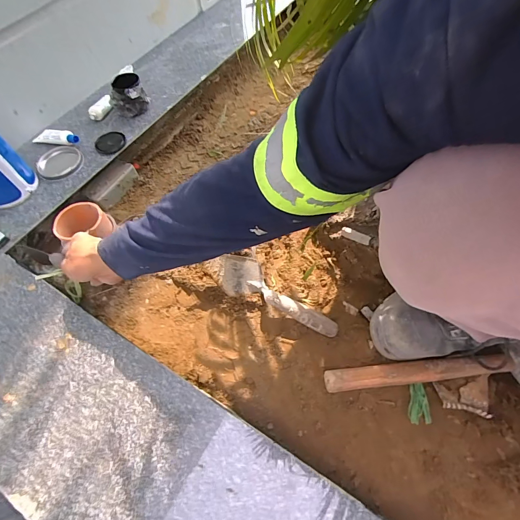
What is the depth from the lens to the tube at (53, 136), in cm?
68.7
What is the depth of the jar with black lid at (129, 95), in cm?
70.6
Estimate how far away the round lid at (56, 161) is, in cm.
65.4
